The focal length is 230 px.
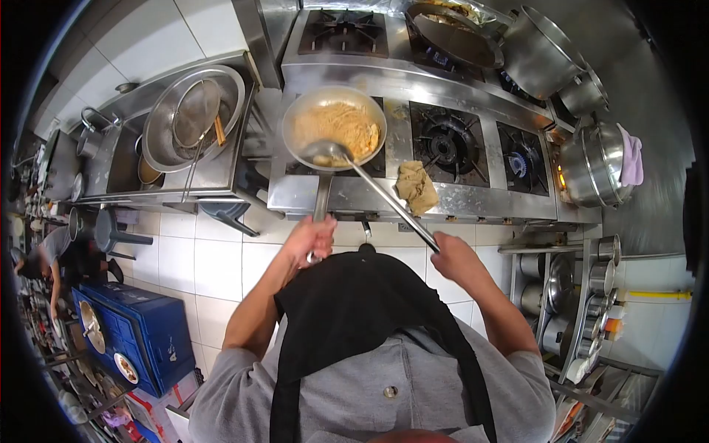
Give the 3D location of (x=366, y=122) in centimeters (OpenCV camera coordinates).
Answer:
(3.2, -27.9, 62.2)

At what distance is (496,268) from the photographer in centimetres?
152.8

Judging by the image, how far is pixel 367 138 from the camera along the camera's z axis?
595 millimetres

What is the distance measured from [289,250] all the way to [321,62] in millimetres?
602

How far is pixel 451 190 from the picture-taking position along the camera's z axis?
0.702m

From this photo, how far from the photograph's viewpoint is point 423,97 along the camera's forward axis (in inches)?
28.98

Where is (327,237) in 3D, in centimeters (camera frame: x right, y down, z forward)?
(-5.4, 3.7, 44.4)

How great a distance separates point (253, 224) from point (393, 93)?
1106mm

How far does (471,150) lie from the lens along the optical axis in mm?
724

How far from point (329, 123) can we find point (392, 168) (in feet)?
0.777

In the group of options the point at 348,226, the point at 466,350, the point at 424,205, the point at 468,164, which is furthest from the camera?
the point at 348,226

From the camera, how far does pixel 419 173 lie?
667mm

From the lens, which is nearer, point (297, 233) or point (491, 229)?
point (297, 233)

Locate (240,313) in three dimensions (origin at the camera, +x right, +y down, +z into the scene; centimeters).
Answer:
(-21.6, 18.0, 36.4)

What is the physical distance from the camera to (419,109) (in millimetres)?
721

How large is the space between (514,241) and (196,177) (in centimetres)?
209.1

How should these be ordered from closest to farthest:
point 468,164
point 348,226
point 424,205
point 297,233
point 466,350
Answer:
point 466,350 < point 297,233 < point 424,205 < point 468,164 < point 348,226

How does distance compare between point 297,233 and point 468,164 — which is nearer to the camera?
point 297,233

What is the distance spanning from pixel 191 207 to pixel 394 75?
55.90 inches

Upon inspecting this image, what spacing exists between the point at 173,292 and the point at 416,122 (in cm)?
185.6

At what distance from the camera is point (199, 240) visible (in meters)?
1.336

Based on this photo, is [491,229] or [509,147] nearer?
[509,147]

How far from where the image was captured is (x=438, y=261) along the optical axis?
1.396ft
